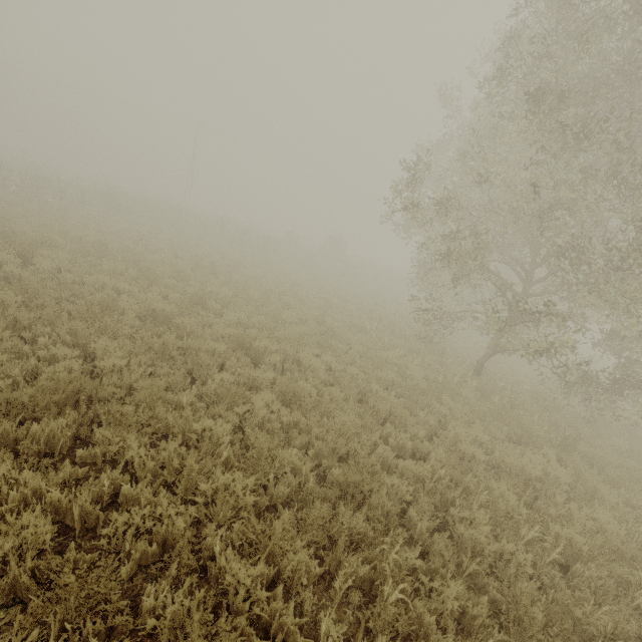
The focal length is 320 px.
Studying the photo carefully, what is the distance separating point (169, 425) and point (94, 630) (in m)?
2.67

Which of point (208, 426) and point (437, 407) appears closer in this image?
point (208, 426)

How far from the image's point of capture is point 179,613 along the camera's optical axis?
2.65m

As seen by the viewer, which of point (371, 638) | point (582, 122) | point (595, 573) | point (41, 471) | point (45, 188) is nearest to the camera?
point (371, 638)

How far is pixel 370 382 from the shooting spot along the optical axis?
867 cm

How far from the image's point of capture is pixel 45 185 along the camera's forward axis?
76.1 feet

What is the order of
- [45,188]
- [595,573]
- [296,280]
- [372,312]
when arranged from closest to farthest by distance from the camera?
[595,573], [372,312], [296,280], [45,188]

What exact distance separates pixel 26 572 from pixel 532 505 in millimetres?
7640

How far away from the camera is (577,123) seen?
6.96m

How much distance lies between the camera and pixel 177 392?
602cm

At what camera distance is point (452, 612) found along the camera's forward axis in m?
3.73

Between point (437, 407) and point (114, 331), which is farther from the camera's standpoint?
point (437, 407)

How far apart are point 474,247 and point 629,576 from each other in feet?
25.3

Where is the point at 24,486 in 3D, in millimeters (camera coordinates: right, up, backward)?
(-3221, -1793, -3488)

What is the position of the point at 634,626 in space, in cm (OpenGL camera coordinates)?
(355, -346, -363)

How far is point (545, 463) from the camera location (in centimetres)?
709

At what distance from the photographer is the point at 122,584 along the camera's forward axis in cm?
312

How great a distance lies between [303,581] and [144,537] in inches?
68.5

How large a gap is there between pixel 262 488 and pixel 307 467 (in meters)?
0.84

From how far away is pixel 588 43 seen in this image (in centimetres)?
652

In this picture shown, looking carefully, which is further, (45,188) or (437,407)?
(45,188)
